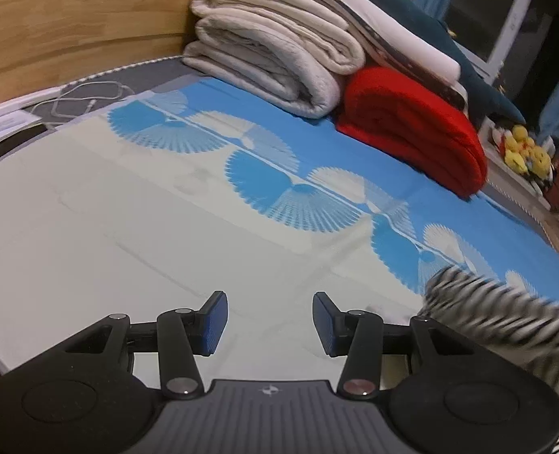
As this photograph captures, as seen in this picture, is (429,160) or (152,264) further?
(429,160)

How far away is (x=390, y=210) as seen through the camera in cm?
64.9

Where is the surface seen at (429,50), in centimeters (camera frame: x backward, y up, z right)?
(-77.5, 58.2, 49.7)

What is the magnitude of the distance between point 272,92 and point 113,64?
50.3 cm

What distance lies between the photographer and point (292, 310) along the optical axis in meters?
0.37

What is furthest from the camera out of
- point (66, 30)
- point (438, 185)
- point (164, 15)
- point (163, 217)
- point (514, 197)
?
point (514, 197)

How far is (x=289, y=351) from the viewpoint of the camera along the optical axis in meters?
0.32

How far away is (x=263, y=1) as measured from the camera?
76.9 centimetres

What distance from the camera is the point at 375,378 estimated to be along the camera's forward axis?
0.205 feet

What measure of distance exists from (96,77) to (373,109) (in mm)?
821

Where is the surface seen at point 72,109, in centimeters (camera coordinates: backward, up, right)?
(-50.0, 25.5, -44.6)

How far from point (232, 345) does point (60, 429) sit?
28.1 cm

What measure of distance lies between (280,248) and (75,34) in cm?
70.9

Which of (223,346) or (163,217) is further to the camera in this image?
(163,217)

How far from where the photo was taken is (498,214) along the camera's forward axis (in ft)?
3.27

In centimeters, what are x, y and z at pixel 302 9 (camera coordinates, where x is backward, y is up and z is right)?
(-76.7, 69.0, 7.7)

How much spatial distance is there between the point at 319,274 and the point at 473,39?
2.26 metres

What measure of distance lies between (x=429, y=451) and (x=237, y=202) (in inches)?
18.11

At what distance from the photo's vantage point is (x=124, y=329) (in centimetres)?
8.1

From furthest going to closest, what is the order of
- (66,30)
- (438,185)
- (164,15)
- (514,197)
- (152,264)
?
(514,197)
(438,185)
(164,15)
(66,30)
(152,264)

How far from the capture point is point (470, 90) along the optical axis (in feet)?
2.87

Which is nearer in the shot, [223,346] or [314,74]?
[223,346]

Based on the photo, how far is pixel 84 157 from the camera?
42.1 cm
